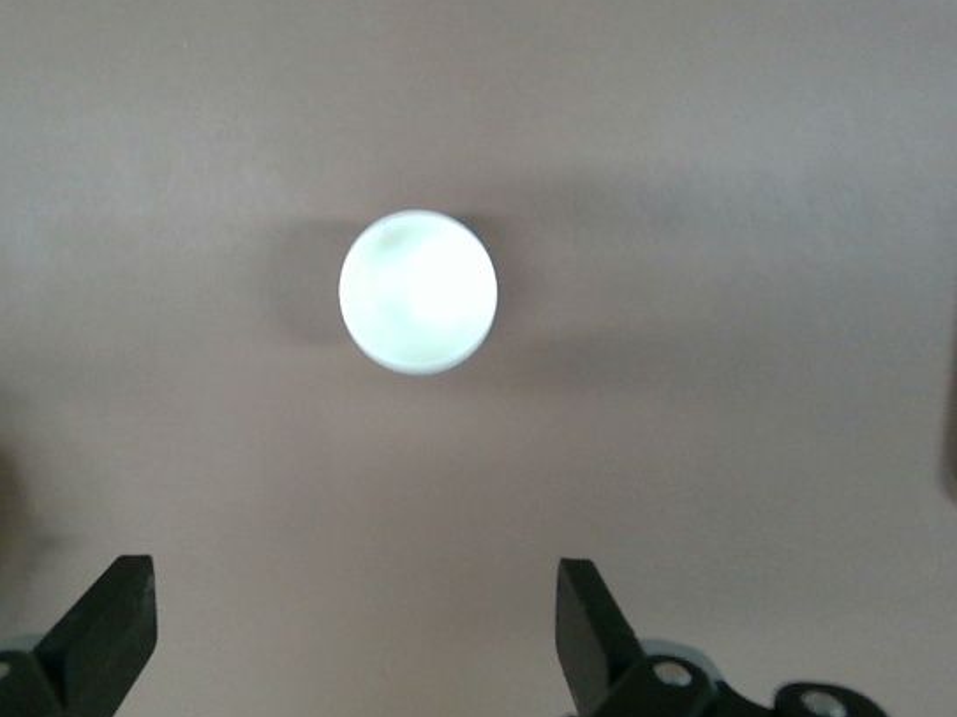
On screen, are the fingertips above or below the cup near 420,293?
Below.

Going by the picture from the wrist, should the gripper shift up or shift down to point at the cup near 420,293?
Up.

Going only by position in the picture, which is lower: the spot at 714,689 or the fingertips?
The spot at 714,689.

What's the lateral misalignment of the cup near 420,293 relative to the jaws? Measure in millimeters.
Right: 21mm.

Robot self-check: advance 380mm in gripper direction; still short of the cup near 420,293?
No.

